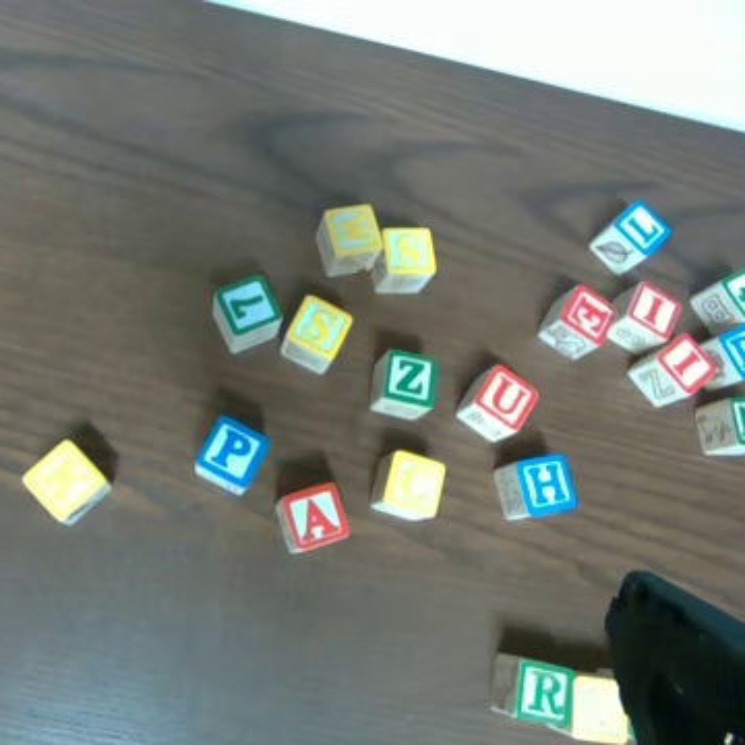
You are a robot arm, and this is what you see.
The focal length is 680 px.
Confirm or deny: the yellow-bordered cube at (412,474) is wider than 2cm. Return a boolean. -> true
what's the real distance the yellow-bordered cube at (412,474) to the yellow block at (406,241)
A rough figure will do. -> 14cm
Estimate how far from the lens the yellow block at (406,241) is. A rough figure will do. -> 40cm
